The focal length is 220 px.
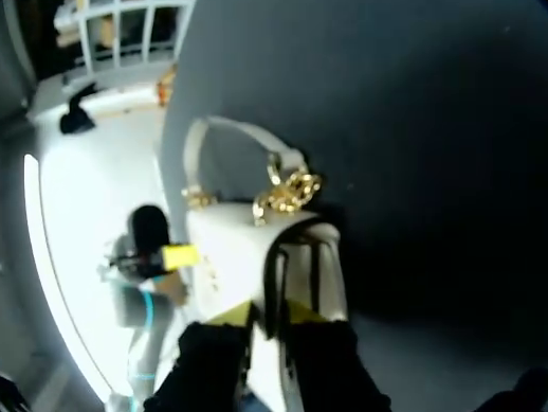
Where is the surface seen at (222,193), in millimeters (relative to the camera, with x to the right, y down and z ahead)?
(-55, -14, 237)

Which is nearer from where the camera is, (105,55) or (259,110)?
(259,110)

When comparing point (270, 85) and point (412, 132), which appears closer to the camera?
point (412, 132)

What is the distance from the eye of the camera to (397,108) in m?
0.07

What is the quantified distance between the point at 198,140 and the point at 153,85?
10.514ft

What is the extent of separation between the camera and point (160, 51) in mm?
2597

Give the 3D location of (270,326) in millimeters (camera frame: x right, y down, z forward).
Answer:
(-1, 60, 102)

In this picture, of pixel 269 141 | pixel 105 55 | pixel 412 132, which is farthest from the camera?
pixel 105 55

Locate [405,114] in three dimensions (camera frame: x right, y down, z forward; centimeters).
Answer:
(4.8, -3.3, 6.7)

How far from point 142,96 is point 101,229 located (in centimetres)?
183.8

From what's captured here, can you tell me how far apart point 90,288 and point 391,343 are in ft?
8.12

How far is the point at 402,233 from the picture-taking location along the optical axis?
80 millimetres

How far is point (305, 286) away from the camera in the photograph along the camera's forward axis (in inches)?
4.40

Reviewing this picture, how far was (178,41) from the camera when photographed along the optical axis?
7.927ft

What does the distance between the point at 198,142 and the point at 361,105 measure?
209 mm

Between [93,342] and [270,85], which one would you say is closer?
[270,85]

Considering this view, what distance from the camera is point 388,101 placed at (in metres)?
0.07

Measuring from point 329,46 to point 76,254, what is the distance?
99.78 inches

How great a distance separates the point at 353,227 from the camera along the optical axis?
101 millimetres

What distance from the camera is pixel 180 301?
6.199 feet

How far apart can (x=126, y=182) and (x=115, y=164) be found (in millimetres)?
268

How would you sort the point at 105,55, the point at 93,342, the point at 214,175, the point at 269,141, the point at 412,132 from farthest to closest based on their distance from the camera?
the point at 105,55 → the point at 93,342 → the point at 214,175 → the point at 269,141 → the point at 412,132

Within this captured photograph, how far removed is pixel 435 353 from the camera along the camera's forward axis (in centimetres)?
6.6
